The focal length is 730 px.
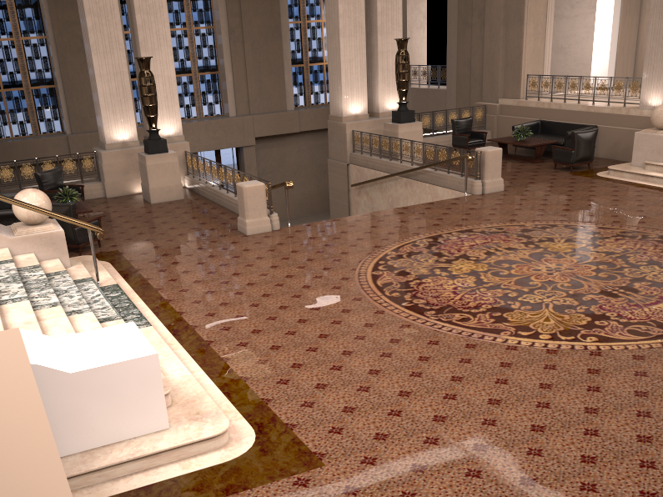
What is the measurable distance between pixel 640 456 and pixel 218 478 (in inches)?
123

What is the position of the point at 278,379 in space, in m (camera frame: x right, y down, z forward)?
(-0.51, 1.25, 6.90)

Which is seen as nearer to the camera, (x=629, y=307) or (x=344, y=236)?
(x=629, y=307)

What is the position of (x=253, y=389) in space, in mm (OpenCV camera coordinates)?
(-722, 1305, 6732)

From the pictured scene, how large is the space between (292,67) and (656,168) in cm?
1394

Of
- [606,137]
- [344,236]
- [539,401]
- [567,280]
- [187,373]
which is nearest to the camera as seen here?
[539,401]

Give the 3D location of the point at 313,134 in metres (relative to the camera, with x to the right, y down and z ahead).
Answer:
(-0.64, -3.88, 26.05)

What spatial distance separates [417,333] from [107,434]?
3547 millimetres

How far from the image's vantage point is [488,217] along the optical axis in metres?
12.6

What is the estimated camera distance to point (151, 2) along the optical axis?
15952mm

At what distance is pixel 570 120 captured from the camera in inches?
718

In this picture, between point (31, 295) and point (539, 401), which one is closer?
point (539, 401)

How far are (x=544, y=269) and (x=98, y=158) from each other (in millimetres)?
10378

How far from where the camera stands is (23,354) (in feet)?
17.4

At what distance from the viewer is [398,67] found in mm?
17481

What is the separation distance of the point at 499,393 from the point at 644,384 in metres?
1.27

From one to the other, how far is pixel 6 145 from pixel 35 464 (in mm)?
19300

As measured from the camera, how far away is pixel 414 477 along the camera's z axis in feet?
17.1

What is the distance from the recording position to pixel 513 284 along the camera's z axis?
924 centimetres

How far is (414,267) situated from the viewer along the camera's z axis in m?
10.1

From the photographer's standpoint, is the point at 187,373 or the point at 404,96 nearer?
the point at 187,373

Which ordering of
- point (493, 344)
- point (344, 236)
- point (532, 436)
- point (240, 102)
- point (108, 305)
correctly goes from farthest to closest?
point (240, 102) > point (344, 236) > point (108, 305) > point (493, 344) > point (532, 436)

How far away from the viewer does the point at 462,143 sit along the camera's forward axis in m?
18.8
